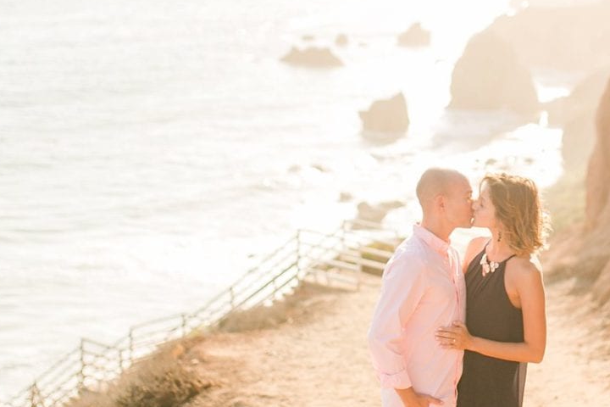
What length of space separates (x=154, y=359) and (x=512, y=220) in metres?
13.4

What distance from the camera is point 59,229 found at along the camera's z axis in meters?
49.8

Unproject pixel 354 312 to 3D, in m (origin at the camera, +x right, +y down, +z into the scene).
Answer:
(0.94, 2.03, 22.60)

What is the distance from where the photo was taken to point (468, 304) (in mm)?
6628

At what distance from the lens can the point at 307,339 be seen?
2040 cm

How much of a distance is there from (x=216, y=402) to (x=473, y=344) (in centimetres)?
973

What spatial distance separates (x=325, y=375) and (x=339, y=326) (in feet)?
12.4

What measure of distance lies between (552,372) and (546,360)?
65cm

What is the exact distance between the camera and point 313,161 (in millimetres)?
61182

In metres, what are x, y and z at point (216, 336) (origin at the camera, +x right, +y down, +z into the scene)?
(-1.48, 2.26, 20.92)

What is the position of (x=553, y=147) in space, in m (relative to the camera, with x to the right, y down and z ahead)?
(13.32, -2.98, 63.56)

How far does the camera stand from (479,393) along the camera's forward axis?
666cm

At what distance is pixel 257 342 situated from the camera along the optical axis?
20153 millimetres

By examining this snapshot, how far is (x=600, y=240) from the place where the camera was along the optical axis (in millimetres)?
23811

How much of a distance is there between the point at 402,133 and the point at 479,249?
62.4 meters

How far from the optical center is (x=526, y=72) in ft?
252

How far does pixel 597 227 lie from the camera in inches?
972
